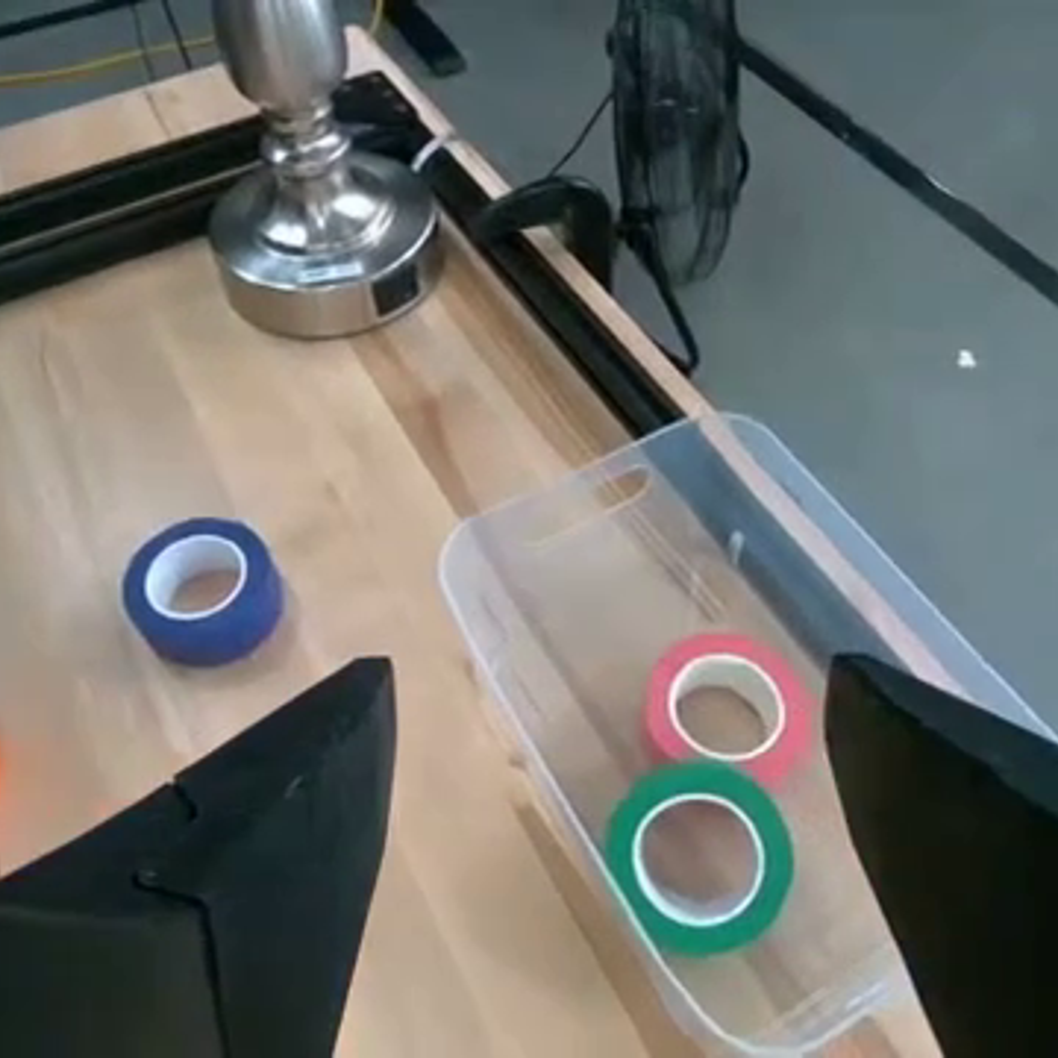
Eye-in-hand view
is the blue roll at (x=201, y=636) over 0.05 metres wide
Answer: Yes.
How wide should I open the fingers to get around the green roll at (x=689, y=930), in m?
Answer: I'd estimate 0.057 metres.
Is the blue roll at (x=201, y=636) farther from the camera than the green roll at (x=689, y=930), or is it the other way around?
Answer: The blue roll is more distant.
